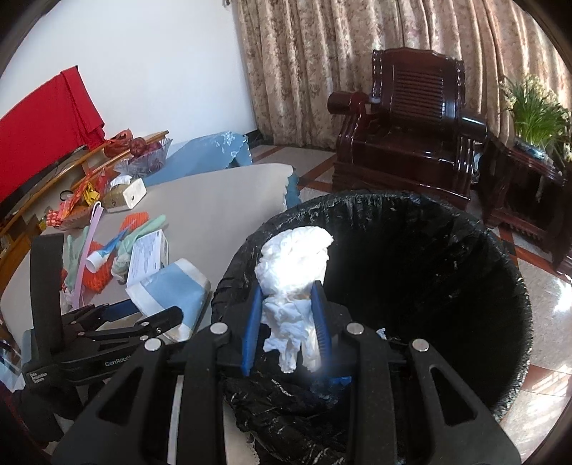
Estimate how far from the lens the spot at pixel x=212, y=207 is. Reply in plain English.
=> I'd estimate 0.390 m.
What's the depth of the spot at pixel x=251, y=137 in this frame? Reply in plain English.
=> It's 2.431 m away.
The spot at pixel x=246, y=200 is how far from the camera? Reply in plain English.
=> That's 0.393 m.
